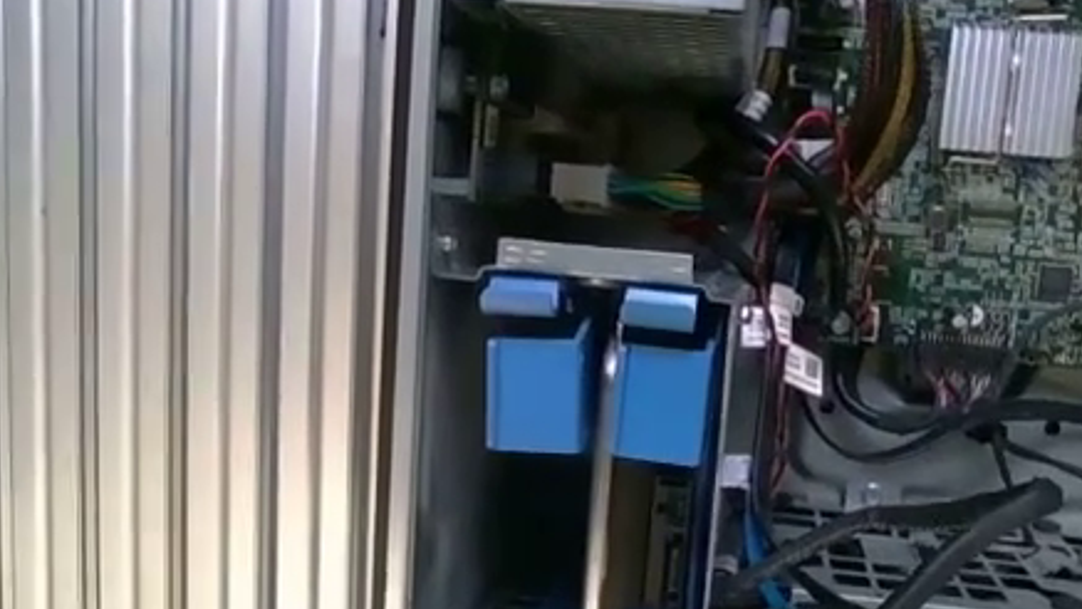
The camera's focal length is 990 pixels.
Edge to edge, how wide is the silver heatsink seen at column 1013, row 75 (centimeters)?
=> Maybe 4.3 centimetres.
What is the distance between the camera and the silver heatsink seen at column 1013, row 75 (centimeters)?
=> Roughly 32.6 centimetres from the viewpoint.
